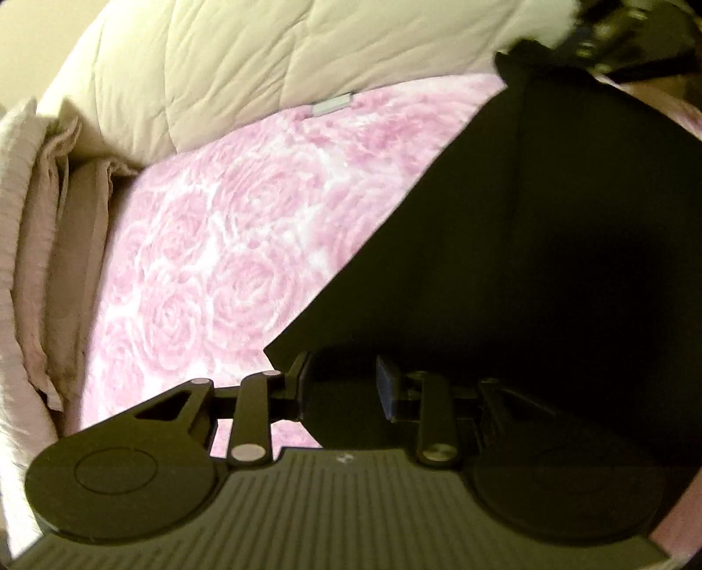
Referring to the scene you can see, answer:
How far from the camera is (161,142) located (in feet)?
1.128

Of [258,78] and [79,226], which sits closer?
[258,78]

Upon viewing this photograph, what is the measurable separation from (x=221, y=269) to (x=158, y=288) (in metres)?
0.107

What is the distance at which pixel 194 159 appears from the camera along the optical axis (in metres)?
0.359

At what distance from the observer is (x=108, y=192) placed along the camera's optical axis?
0.388 meters

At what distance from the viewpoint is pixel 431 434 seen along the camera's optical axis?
70 millimetres

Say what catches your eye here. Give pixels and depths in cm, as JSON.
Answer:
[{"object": "black garment", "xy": [548, 245], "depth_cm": 15.2}, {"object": "cream quilted duvet", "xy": [306, 57], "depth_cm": 23.8}, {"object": "pink rose-patterned bedspread", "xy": [228, 245], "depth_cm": 29.6}]

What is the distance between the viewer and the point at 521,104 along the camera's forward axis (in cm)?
18.2

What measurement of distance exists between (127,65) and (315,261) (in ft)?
1.049

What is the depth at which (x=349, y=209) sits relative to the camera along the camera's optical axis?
253mm

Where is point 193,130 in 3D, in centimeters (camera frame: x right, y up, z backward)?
(-18.6, 19.4, -32.5)

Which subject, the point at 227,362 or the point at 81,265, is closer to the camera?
the point at 227,362

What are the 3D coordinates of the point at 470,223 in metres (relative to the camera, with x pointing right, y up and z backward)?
(0.069, 0.039, -0.175)

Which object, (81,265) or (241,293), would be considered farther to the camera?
(81,265)

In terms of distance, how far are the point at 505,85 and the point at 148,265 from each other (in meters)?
0.426

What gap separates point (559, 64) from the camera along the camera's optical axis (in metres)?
0.172

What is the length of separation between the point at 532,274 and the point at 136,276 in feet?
1.377

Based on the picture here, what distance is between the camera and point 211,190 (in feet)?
1.083
